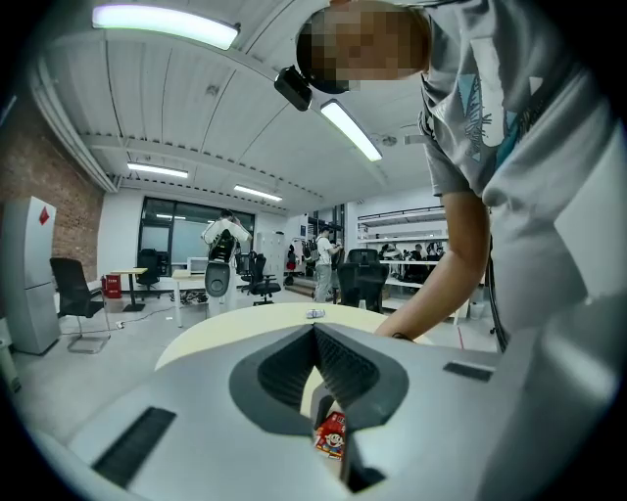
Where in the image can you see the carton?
(332, 435)

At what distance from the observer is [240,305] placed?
93.40 inches

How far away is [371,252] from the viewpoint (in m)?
1.50
